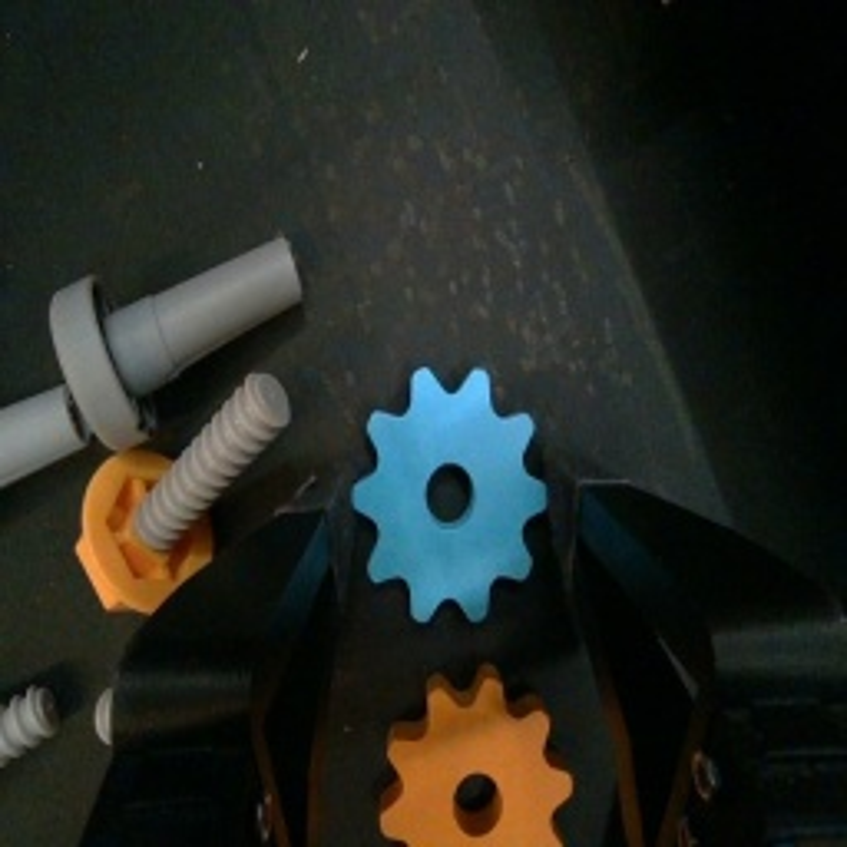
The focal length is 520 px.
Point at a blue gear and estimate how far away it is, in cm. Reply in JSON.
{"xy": [461, 560], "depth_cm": 13.7}
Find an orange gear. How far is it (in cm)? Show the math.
Location: (478, 772)
Edge pixels: (388, 756), (547, 756)
Size in pixels = 547 − 388 = 159 px
True size ≈ 4.3 cm
Distance from the camera = focal length × true size ÷ size in pixels = 520 × 4.3 ÷ 159 = 14.1 cm
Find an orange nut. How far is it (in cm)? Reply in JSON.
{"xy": [120, 570], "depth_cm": 11.6}
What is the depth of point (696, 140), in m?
0.145
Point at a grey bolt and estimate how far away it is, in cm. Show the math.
Location: (253, 415)
Edge pixels: (147, 540), (281, 384)
Size in pixels = √((281 − 147)² + (540 − 384)²) = 206 px
True size ≈ 4.4 cm
Distance from the camera = focal length × true size ÷ size in pixels = 520 × 4.4 ÷ 206 = 11.1 cm
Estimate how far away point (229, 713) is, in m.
0.070
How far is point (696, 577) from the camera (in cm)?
8.2
